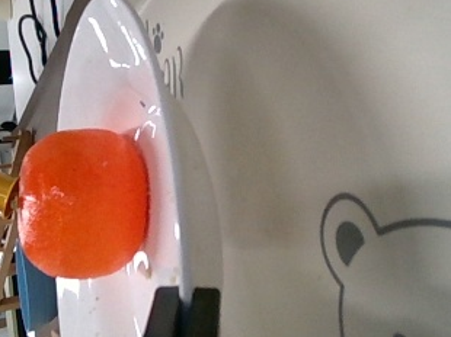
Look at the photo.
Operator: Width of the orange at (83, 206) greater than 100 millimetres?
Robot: Nope
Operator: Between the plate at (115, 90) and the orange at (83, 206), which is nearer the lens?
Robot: The orange
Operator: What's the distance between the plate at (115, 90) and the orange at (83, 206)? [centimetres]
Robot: ~6.3 centimetres
